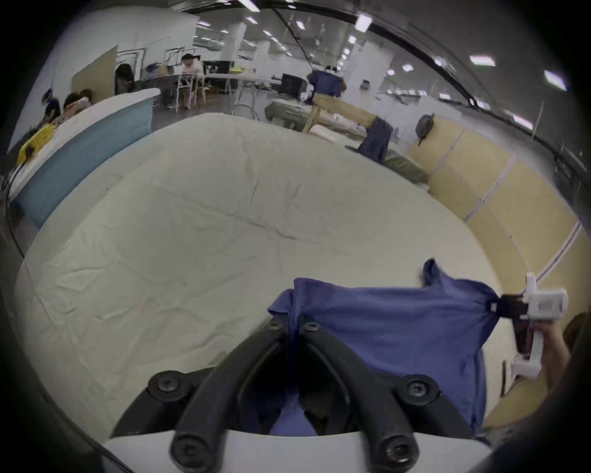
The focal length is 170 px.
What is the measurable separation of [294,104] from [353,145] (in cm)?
107.9

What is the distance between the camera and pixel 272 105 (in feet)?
4.900

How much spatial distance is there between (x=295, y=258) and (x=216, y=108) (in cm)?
392.2

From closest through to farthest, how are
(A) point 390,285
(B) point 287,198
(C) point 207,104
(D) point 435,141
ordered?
(A) point 390,285
(B) point 287,198
(D) point 435,141
(C) point 207,104

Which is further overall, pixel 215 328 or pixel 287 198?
pixel 287 198

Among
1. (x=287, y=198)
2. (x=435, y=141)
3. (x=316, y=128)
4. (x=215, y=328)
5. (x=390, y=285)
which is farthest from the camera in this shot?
(x=435, y=141)

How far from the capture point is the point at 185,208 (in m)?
0.277

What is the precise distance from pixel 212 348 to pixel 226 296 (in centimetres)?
7.0

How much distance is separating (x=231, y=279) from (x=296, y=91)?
28.023ft

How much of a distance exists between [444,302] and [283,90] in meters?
8.684

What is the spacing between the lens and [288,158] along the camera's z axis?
517 millimetres

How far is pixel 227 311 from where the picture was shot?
198 mm

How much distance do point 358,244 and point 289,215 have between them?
0.510ft

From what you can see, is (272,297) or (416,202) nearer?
(272,297)

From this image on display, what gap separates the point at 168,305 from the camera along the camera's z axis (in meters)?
0.174

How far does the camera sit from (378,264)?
13.07 inches

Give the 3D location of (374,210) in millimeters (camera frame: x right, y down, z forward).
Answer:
(226, -79, 467)

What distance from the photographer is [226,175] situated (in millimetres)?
370

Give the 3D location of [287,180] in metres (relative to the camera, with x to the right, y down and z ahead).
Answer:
(-0.020, -0.142, 0.423)

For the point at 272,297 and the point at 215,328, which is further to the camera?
the point at 272,297

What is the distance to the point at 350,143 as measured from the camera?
1.090 metres

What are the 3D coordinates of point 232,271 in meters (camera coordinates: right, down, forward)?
(-0.089, 0.047, 0.235)

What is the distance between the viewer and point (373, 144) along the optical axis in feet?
2.813
